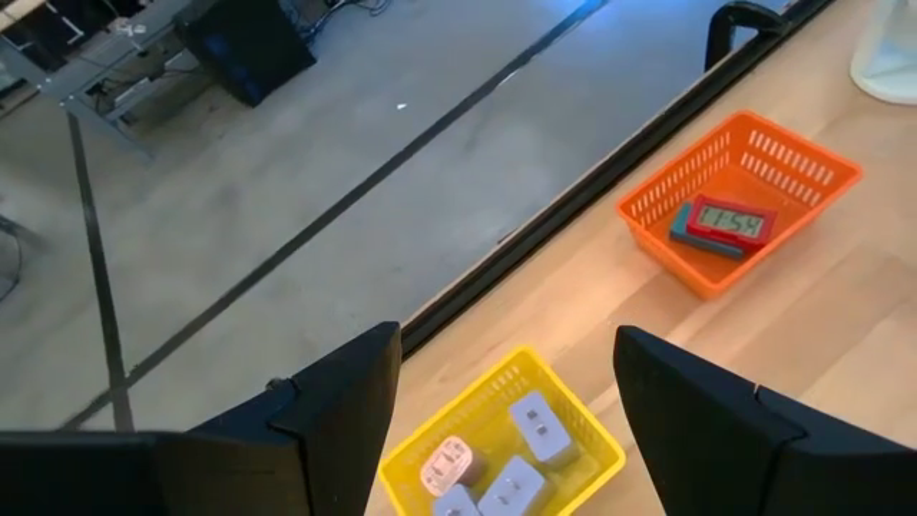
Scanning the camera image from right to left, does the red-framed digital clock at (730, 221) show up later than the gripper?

no

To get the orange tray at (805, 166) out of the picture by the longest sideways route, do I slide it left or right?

left

